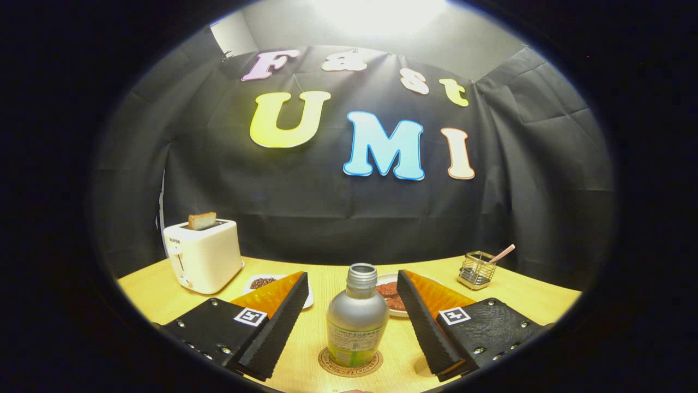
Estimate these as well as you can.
> What's the range from the camera to the spot at column 353, row 73? Use a full sentence.
The spot at column 353, row 73 has a depth from the camera of 0.624 metres.
> What's the distance between the spot at column 235, row 117 and the spot at column 461, row 160? Use a full sentence.
Measured in 3D, the distance from the spot at column 235, row 117 to the spot at column 461, row 160 is 0.997 metres.
> Give me the depth of the spot at column 238, row 100. Use a full sentence.
The camera is separated from the spot at column 238, row 100 by 0.510 metres.
> If you stretched a string from the spot at column 244, row 214 straight to the spot at column 353, row 73, how long would it be? Use a full sentence.
The straight-line distance between the spot at column 244, row 214 and the spot at column 353, row 73 is 0.832 metres.
> Could you work out the distance between the spot at column 377, row 85 and the spot at column 311, row 332? Use a full sentence.
The straight-line distance between the spot at column 377, row 85 and the spot at column 311, row 332 is 0.976 metres.
